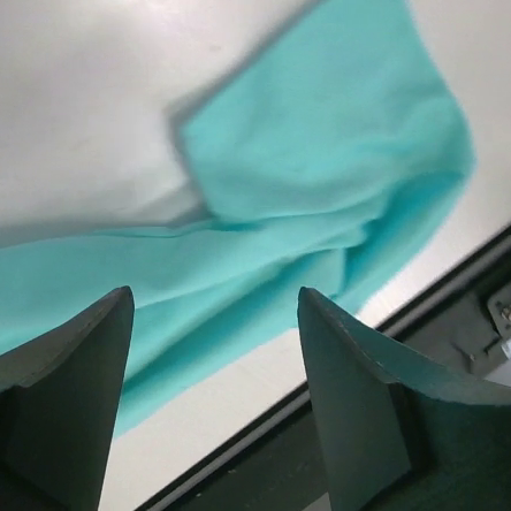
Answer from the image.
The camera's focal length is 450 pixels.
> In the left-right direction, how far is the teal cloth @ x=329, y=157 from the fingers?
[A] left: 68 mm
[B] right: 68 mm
[B]
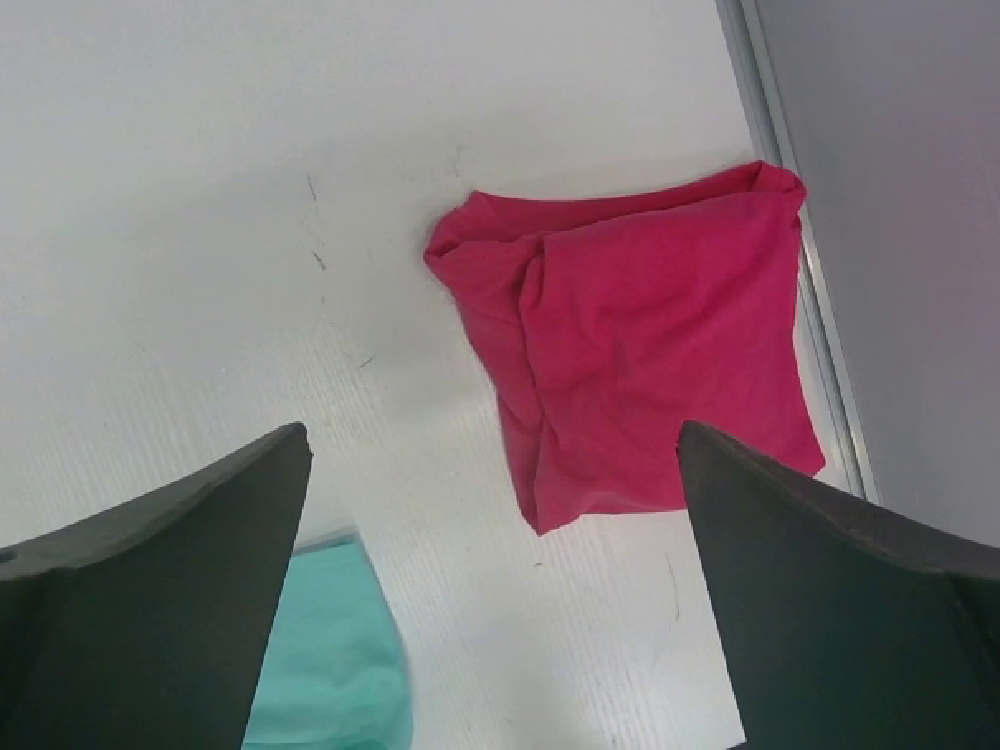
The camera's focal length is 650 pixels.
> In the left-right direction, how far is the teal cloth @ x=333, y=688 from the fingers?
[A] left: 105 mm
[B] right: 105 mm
[A]
